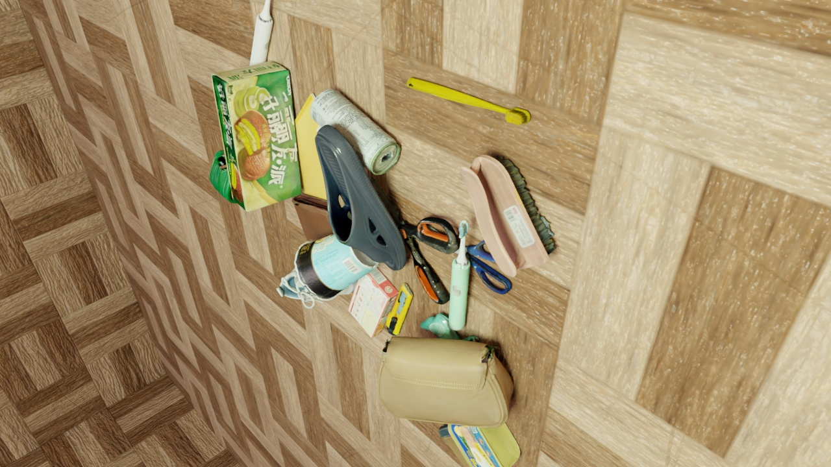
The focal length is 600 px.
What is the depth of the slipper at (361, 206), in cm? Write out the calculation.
Edges: (321, 127), (399, 270)
Physical size across the line of sight ~ 24.5 cm
Apparent size = sqrt((399 - 321)**2 + (270 - 127)**2) = 163 px
Depth = focal length * physical size / apparent size = 600 * 24.5 / 163 = 90.2 cm
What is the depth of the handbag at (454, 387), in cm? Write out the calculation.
Edges: (378, 374), (514, 387)
Physical size across the line of sight ~ 20.7 cm
Apparent size = sqrt((514 - 378)**2 + (387 - 374)**2) = 137 px
Depth = focal length * physical size / apparent size = 600 * 20.7 / 137 = 90.7 cm
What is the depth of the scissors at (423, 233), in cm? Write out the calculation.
Edges: (374, 180), (436, 302)
Physical size across the line of sight ~ 20.9 cm
Apparent size = sqrt((436 - 374)**2 + (302 - 180)**2) = 137 px
Depth = focal length * physical size / apparent size = 600 * 20.9 / 137 = 91.5 cm
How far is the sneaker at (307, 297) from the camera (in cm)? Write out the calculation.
Edges: (281, 278), (349, 294)
Physical size across the line of sight ~ 13.9 cm
Apparent size = sqrt((349 - 281)**2 + (294 - 278)**2) = 70 px
Depth = focal length * physical size / apparent size = 600 * 13.9 / 70 = 119.1 cm
